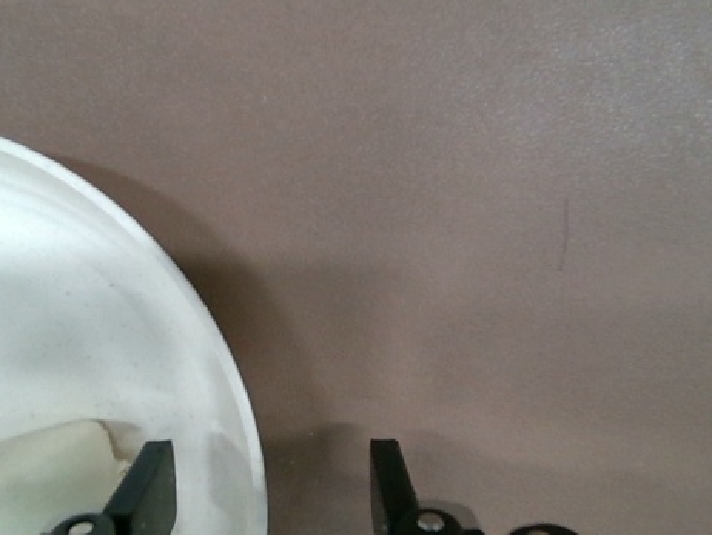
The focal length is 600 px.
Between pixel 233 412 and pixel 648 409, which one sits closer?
pixel 233 412

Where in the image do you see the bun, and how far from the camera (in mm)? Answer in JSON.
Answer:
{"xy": [0, 495], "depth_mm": 146}

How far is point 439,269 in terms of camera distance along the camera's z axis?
16.9 cm

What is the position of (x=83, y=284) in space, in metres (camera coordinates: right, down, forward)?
(-0.075, 0.005, 0.158)

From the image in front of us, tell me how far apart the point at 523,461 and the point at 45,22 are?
188 millimetres

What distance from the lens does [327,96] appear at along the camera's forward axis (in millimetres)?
164

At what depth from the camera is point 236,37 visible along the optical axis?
0.535ft

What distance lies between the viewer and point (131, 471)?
0.453 ft

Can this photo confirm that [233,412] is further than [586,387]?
No

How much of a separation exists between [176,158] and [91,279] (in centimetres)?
4.2

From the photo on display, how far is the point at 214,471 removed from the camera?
0.524 feet

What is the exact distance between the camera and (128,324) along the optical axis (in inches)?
6.30

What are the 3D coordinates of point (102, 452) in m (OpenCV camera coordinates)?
(-0.070, 0.051, 0.161)

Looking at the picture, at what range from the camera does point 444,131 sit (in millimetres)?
165

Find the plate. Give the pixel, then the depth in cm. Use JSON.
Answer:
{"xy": [0, 298], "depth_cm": 16.1}

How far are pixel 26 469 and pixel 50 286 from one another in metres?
0.049

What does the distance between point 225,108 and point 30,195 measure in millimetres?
57

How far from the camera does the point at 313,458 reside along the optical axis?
17.7 cm
